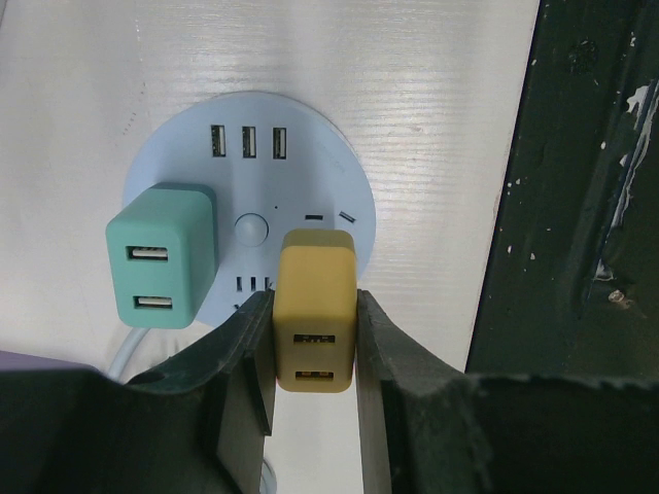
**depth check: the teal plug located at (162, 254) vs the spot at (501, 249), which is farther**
spot at (501, 249)

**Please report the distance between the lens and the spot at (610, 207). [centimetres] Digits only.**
20.8

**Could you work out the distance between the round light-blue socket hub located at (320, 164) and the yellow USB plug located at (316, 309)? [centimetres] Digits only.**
6.8

